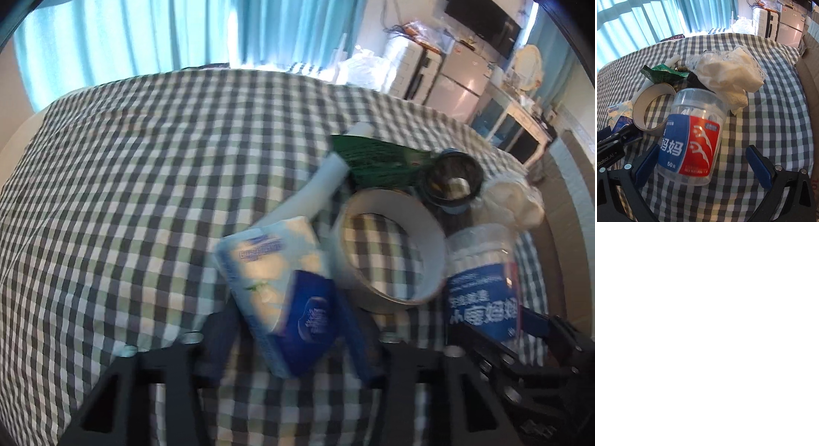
camera depth of the jar @ 692,136:
80 millimetres
the spot at 627,126 z-depth:
127 millimetres
more distant: the spot at 735,36 or the spot at 705,92:
The spot at 735,36
larger camera distance the spot at 777,145 or the spot at 654,137:
The spot at 654,137
d(the jar @ 692,136, the spot at 777,145):
111 millimetres
